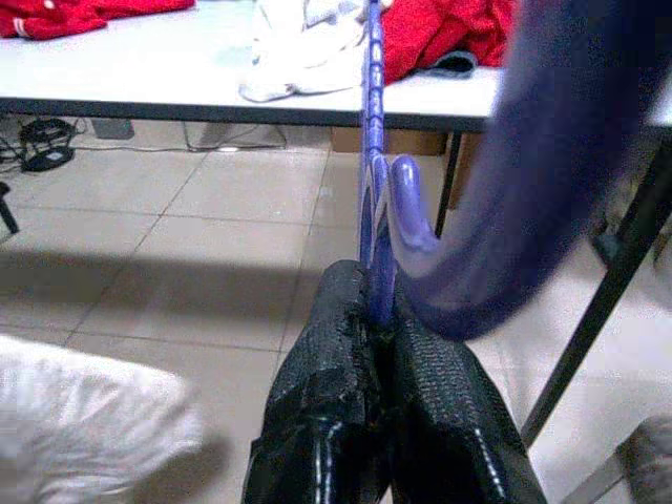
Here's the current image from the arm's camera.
- What's the distance between pixel (478, 402) and pixel (467, 107) in metres? Digits only.
= 0.45
- pixel (478, 402) further than 0.03 m from cam
= yes
- is pixel (222, 61) closer than 0.29 m to the camera
= no
- So how far away from us is pixel (444, 300) in this picture in metres? Digits only.
= 0.06
- Pixel (109, 335) from pixel (222, 61), distance in metres? Digits only.
= 0.81
- is pixel (23, 25) nearer to camera compared to pixel (467, 107)
= no
- how far away is pixel (109, 335) from the camera in this shot
Use metres. Digits only.
= 1.10
